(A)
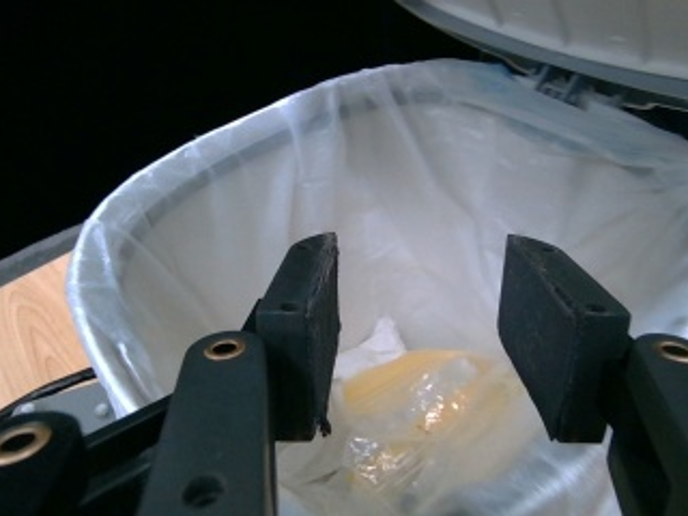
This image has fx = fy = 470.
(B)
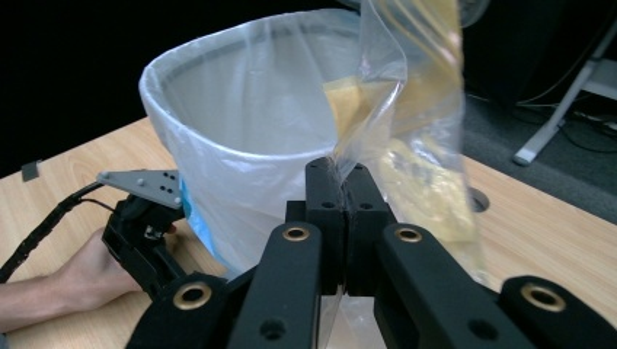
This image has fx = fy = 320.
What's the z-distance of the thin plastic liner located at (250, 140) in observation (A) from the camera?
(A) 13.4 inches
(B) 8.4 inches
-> (B) 8.4 inches
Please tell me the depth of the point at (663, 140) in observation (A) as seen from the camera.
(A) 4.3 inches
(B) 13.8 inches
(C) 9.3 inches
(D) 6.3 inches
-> (D) 6.3 inches
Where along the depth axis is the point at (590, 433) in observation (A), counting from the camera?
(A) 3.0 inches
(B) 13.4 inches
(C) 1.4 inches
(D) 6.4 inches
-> (A) 3.0 inches
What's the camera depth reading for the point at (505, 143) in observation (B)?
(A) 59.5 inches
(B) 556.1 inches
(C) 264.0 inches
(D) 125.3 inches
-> (A) 59.5 inches
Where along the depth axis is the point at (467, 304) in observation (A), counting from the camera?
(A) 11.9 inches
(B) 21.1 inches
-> (A) 11.9 inches
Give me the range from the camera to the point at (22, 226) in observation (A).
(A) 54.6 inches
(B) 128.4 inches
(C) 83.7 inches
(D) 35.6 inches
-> (D) 35.6 inches
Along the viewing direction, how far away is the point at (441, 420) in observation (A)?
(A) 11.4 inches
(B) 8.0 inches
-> (A) 11.4 inches
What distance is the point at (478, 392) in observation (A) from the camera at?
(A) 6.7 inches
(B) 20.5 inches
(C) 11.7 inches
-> (C) 11.7 inches
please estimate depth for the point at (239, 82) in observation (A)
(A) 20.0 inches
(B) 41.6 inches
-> (B) 41.6 inches
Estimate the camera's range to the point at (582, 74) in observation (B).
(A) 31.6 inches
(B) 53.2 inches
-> (B) 53.2 inches
